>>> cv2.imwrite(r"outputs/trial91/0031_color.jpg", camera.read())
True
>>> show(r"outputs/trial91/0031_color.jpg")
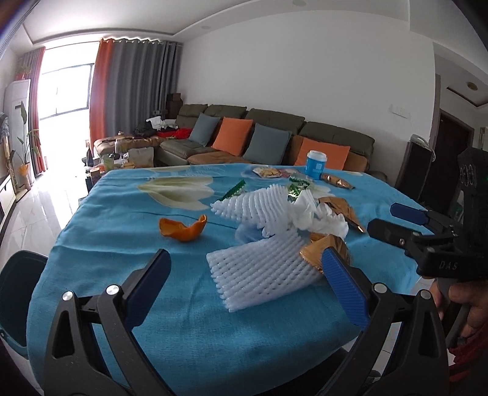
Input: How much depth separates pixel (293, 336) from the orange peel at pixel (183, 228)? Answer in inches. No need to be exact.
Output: 4 in
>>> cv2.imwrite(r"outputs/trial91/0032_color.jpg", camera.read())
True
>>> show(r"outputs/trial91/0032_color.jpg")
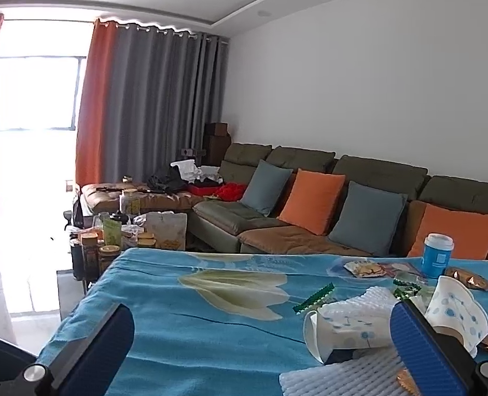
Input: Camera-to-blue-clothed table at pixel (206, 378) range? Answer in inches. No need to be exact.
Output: 10 in
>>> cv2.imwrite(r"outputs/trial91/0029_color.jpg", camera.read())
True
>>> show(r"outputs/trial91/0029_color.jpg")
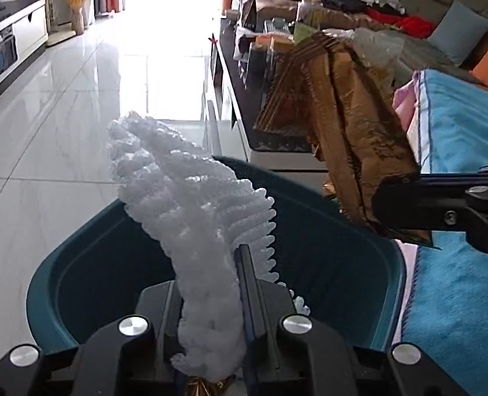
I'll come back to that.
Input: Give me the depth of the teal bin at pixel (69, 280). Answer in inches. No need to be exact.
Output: 7 in
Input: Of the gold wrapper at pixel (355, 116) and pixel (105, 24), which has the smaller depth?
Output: The gold wrapper at pixel (355, 116)
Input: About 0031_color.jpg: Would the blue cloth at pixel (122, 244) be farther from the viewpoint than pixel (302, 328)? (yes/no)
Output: Yes
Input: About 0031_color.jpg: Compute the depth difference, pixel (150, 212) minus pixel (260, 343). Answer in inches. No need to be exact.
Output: 6 in
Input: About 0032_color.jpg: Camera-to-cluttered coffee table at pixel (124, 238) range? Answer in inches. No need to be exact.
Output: 48 in
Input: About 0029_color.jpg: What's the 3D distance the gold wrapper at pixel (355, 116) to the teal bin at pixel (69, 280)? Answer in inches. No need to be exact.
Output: 7 in
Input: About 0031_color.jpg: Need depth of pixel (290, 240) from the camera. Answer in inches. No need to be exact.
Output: 9 in
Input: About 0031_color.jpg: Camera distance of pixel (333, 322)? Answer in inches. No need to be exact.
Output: 5 in
